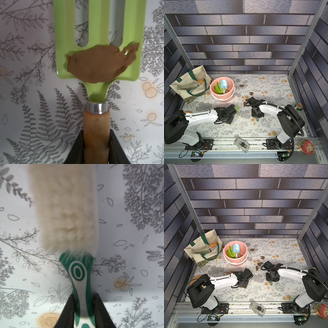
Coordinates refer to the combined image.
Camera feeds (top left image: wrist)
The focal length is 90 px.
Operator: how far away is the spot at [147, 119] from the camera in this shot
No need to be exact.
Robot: 9 centimeters.
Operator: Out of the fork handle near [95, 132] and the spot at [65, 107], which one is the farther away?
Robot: It's the spot at [65, 107].
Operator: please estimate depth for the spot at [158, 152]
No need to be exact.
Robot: Its depth is about 9 centimeters.
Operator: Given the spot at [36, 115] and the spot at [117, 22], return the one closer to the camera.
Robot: That would be the spot at [117, 22].
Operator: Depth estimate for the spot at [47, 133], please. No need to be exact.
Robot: Around 11 centimeters.
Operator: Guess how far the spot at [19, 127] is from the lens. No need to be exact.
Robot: Roughly 11 centimeters.
